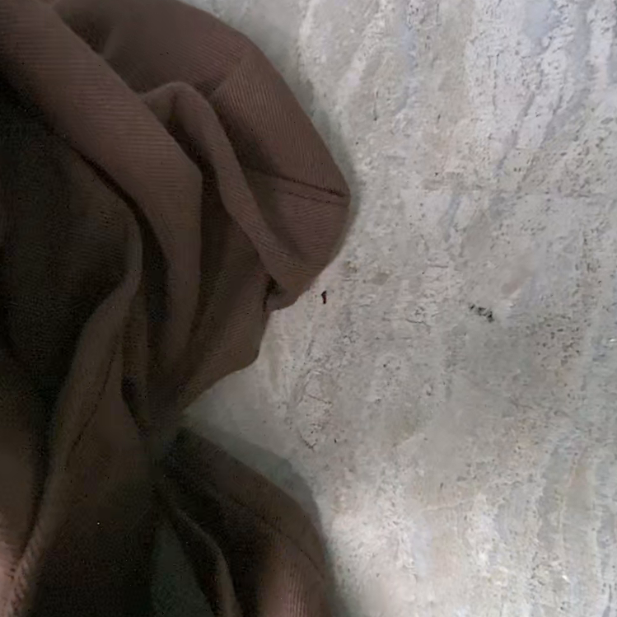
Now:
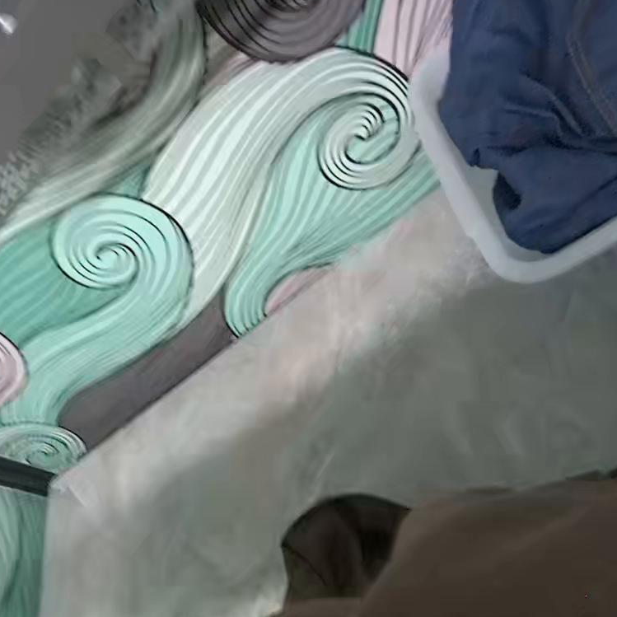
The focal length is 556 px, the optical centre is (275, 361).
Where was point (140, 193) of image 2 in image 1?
out of view
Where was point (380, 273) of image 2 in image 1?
out of view
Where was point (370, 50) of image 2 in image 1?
out of view
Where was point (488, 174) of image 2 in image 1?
out of view
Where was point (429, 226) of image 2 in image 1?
out of view
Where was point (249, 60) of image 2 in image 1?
out of view
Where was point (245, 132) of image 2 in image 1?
out of view
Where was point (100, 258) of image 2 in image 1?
out of view
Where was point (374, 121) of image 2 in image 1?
out of view
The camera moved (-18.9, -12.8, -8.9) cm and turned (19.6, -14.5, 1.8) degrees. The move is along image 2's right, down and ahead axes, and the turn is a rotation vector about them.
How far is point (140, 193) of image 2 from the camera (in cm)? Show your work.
Match in image 1: out of view, so can't triangulate
Depth ≈ 57.4 cm
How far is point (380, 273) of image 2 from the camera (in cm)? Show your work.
Match in image 1: out of view, so can't triangulate
Depth ≈ 59.0 cm
